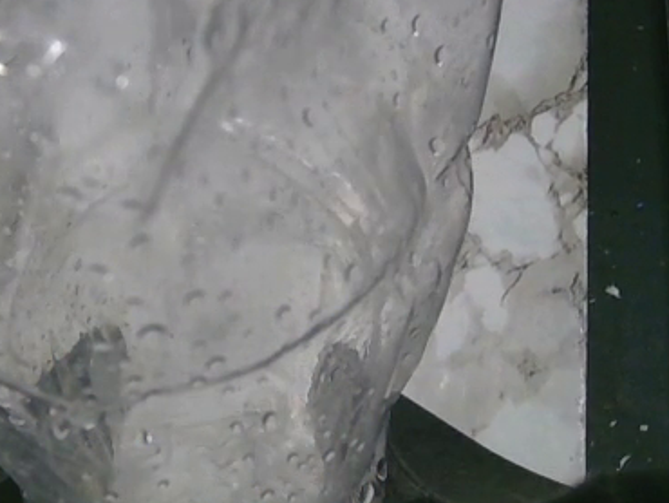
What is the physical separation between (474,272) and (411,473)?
208mm

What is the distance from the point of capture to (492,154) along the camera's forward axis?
306 millimetres

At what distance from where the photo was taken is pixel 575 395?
0.25 metres

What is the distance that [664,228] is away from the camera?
0.29 m

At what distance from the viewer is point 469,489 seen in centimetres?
7.2

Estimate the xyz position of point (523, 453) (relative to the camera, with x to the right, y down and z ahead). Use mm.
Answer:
(63, 68, 247)

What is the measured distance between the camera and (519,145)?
30.6cm

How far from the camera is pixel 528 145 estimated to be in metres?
0.31

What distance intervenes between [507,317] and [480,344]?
15 millimetres

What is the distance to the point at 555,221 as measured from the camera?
287mm

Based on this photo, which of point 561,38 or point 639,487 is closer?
point 639,487

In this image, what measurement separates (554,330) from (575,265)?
0.092 ft

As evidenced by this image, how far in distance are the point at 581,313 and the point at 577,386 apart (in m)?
0.03

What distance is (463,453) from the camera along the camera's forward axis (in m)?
0.09

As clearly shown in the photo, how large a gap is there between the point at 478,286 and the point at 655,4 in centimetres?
17.2

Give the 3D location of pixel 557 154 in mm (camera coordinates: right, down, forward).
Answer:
(91, -40, 302)

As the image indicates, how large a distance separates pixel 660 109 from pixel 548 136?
5.2cm

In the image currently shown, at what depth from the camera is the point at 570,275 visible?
27.6cm

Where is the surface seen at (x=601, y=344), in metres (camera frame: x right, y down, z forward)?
(0.095, 0.034, 0.266)
